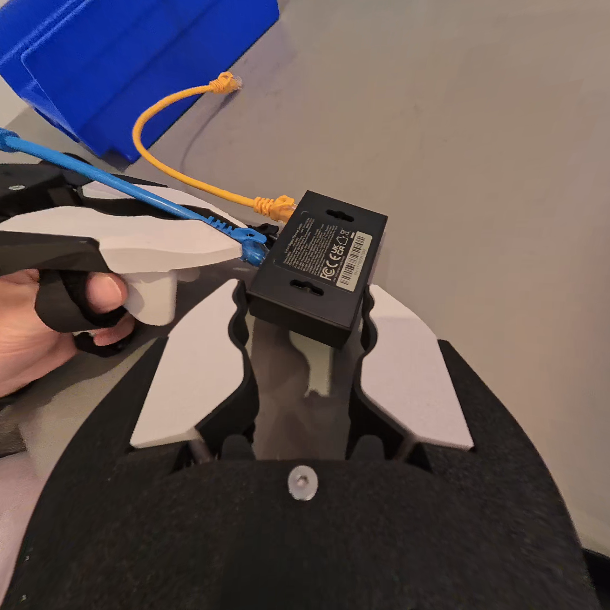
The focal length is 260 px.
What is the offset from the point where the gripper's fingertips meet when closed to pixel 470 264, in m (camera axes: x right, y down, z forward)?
(0.099, -0.014, 0.010)

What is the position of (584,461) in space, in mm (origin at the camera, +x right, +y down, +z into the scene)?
(120, 67, 109)

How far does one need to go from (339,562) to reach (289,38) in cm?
43.8

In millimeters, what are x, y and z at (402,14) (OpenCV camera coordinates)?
(99, -296, 260)

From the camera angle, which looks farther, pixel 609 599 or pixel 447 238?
pixel 447 238

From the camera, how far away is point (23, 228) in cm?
9.9

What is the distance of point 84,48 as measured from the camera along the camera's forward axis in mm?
213

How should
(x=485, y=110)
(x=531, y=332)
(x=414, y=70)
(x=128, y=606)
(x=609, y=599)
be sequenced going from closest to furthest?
(x=128, y=606) → (x=609, y=599) → (x=531, y=332) → (x=485, y=110) → (x=414, y=70)

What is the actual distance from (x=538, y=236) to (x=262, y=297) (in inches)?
6.35

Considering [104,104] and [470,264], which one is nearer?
[470,264]

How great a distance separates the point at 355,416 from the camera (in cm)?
7.5

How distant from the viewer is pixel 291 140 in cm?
23.5

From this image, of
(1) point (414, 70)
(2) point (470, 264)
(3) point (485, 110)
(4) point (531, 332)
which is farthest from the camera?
(1) point (414, 70)

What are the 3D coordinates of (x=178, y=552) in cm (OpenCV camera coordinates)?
(-2.0, 3.9, 4.0)

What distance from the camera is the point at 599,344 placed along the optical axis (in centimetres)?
12.3

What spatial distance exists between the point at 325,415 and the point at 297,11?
46.2cm

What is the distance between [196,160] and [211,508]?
29.9cm

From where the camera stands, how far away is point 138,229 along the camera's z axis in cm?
10.9

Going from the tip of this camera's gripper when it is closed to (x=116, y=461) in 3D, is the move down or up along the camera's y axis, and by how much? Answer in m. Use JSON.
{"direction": "down", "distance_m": 0.044}

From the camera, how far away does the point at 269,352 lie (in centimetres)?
16.5

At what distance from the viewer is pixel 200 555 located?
1.57 inches

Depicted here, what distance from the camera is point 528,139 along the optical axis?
0.172 meters

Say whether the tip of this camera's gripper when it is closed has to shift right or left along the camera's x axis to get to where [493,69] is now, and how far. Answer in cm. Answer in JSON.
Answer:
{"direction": "right", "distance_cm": 14.9}

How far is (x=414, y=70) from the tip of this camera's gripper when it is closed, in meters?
0.235

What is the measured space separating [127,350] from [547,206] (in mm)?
298

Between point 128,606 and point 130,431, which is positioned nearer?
point 128,606

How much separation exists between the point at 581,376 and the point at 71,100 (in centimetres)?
40.9
